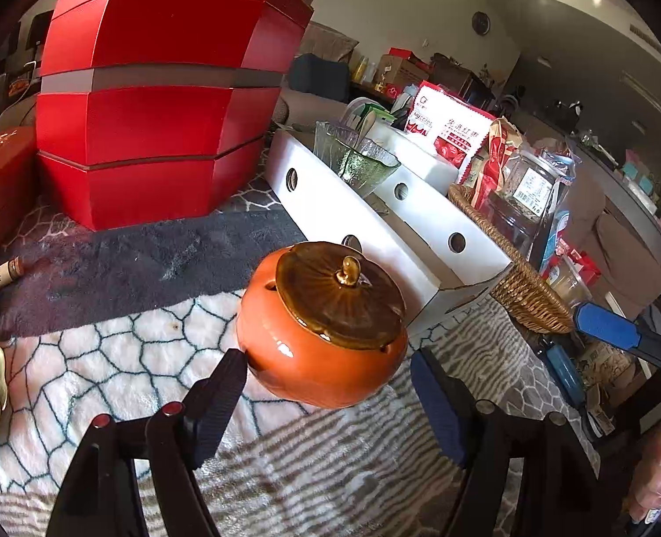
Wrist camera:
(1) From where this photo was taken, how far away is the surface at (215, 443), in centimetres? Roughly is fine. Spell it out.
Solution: Seven centimetres.
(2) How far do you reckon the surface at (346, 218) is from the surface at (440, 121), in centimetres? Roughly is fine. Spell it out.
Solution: Forty-one centimetres.
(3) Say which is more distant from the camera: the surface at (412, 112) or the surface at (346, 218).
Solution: The surface at (412, 112).
